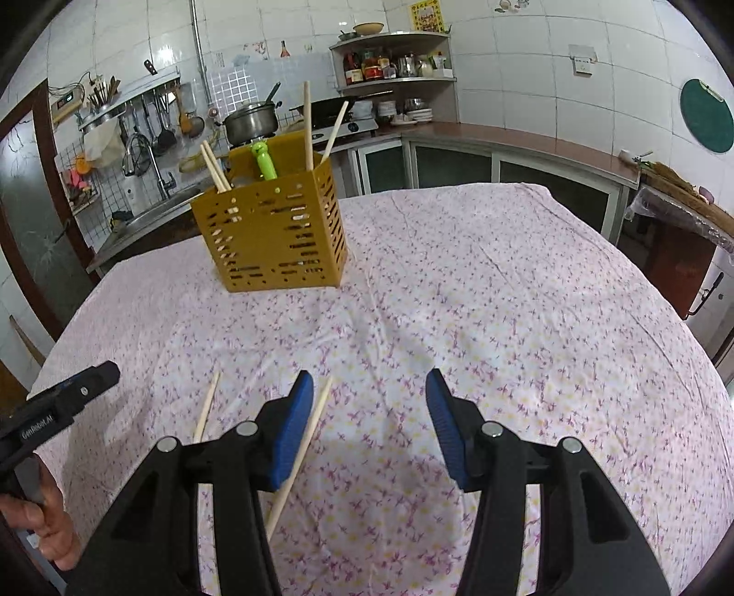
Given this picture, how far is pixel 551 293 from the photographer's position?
0.249m

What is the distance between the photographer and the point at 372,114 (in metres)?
1.580

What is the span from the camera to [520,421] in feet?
0.533

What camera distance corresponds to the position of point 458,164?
1.127 metres

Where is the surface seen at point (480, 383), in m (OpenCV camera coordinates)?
(0.084, 0.061, 0.192)

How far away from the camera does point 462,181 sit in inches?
46.20

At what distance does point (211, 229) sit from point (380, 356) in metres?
0.231

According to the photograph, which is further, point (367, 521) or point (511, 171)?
point (511, 171)

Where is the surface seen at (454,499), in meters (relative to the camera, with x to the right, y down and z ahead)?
(0.052, 0.119, 0.133)

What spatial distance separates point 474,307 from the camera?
0.822ft

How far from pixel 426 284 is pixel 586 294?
7.21 inches

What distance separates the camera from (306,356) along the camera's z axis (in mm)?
236

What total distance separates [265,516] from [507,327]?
240mm

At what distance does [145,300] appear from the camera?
350 mm

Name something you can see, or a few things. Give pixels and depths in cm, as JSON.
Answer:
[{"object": "big table", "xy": [528, 284], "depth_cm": 26.4}, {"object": "yellow holder", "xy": [271, 239], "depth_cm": 28.1}]

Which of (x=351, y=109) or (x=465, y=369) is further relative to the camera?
(x=351, y=109)

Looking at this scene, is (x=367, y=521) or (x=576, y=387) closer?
(x=367, y=521)

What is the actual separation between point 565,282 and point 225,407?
360mm
